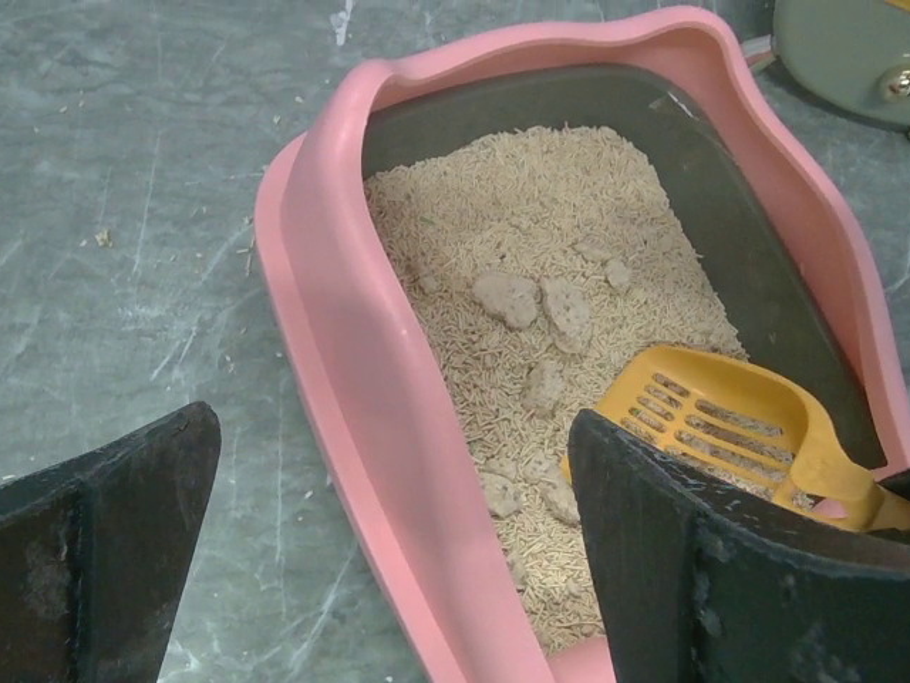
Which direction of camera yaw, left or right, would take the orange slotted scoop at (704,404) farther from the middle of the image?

left

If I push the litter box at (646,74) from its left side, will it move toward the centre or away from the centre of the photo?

away from the centre

